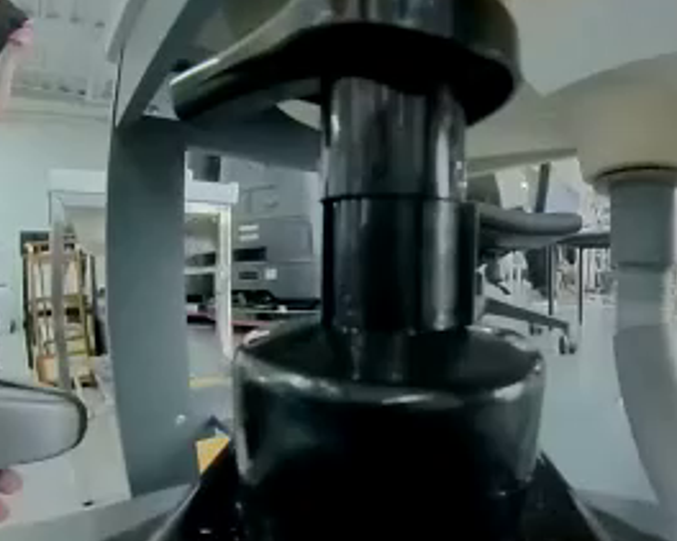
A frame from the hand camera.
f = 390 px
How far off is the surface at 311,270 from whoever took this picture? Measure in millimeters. Approx. 1466 mm
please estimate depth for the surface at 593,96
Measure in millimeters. Approx. 159 mm
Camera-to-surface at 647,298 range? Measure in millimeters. Approx. 164 mm
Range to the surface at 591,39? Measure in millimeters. Approx. 129 mm
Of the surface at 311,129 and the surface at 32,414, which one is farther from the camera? The surface at 311,129
